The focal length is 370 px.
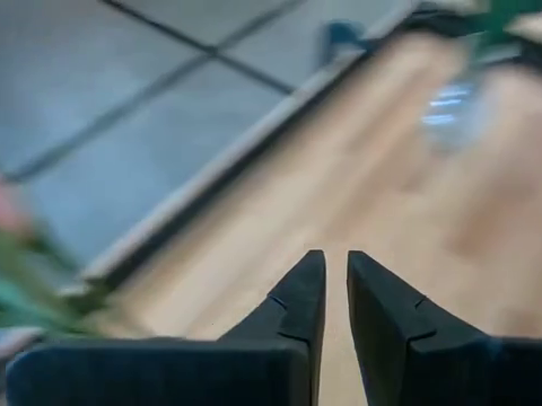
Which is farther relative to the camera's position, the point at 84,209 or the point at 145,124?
the point at 145,124

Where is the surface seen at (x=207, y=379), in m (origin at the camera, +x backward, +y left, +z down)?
(-0.036, 0.006, 0.017)

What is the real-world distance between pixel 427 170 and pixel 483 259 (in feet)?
0.412

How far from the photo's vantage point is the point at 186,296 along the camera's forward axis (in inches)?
14.86

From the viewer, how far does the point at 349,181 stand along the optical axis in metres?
0.434

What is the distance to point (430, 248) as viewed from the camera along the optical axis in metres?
0.371

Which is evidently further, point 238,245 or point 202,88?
point 202,88

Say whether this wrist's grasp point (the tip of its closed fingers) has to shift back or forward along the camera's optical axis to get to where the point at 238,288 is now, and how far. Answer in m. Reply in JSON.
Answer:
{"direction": "forward", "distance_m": 0.267}

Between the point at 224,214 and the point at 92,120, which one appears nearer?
the point at 224,214

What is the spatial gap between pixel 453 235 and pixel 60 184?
5.915ft

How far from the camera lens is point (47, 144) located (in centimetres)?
190.7

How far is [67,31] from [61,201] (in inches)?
57.31

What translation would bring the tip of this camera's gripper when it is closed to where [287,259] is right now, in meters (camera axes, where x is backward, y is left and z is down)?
(-0.278, 0.003, 0.040)

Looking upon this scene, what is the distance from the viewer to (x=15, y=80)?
2251 millimetres

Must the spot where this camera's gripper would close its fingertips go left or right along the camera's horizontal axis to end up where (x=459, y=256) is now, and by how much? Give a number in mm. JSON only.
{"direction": "right", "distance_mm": 174}

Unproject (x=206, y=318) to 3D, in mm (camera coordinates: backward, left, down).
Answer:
(-361, 62, 112)

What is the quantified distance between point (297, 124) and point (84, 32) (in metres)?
2.572

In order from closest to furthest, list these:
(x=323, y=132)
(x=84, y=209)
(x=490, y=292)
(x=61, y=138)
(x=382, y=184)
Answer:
(x=490, y=292) → (x=382, y=184) → (x=323, y=132) → (x=84, y=209) → (x=61, y=138)

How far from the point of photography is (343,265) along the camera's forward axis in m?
0.373

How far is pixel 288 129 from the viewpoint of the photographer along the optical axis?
18.99 inches

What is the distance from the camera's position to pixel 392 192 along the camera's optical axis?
0.417 meters

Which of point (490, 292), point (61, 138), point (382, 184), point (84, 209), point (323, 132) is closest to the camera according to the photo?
point (490, 292)

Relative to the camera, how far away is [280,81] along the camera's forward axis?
199.4cm

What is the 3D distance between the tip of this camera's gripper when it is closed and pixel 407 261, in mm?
288

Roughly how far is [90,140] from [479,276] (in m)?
1.945

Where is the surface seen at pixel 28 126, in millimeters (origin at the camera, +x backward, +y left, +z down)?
(-2003, 1241, -393)

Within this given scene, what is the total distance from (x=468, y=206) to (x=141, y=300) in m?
0.365
